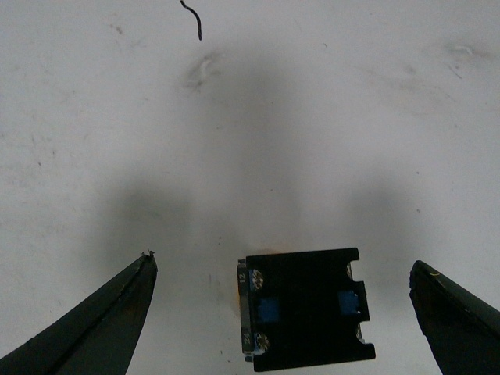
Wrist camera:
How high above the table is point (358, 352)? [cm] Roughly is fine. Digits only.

7

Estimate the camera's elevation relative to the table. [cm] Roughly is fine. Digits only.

16

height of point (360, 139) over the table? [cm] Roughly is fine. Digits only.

0

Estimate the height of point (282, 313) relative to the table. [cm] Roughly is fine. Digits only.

7

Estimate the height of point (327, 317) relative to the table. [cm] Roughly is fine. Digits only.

7

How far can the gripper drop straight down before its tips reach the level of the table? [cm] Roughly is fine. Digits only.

6

